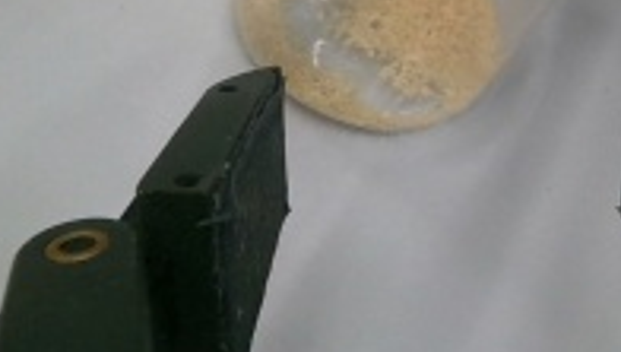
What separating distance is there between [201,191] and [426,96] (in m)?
0.108

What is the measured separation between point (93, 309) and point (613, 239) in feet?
0.522

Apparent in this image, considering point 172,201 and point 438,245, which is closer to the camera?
point 172,201

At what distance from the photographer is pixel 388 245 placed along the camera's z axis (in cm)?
17.2

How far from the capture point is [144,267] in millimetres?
71

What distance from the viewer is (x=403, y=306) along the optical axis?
16.7 centimetres

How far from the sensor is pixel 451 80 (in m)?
0.166

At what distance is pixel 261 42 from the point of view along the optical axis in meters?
0.178

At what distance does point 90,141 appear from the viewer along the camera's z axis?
0.169 m

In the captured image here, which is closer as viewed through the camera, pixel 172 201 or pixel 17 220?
pixel 172 201

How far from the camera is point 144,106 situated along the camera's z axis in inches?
6.92

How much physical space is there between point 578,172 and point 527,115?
22 mm

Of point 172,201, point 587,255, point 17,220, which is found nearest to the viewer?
point 172,201

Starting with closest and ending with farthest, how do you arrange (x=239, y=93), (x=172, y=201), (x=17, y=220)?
(x=172, y=201) → (x=239, y=93) → (x=17, y=220)

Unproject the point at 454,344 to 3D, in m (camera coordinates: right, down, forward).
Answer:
(0.035, 0.040, 0.165)

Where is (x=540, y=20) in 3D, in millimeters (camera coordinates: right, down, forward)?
(75, -51, 215)

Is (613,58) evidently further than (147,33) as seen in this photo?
Yes

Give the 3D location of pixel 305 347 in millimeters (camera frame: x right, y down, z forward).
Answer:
(-1, 38, 159)

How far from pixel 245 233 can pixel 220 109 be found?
0.060 ft

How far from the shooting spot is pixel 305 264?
0.546ft

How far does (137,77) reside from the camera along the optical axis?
0.179 metres

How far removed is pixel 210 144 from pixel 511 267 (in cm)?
11.6

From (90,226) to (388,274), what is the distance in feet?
0.341
